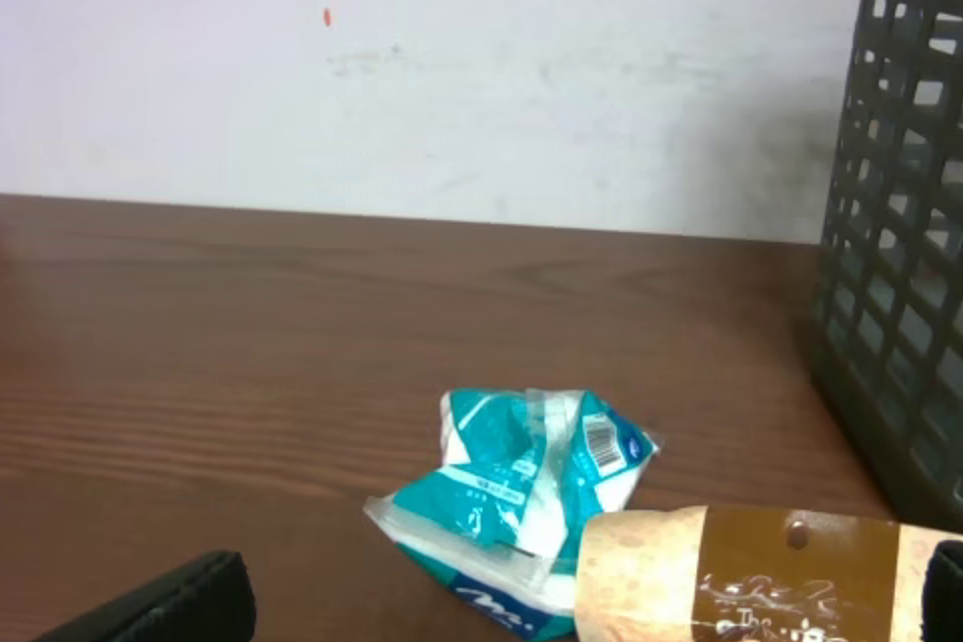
(1) For a narrow frame that holds only half the photo, left or right, which half should go in so the brown packet at <747, 603> is included?
Solution: right
(2) Reading across the image the way English is read, which one comes earlier, the brown packet at <747, 603> or the snack packet at <547, 457>?
Solution: the snack packet
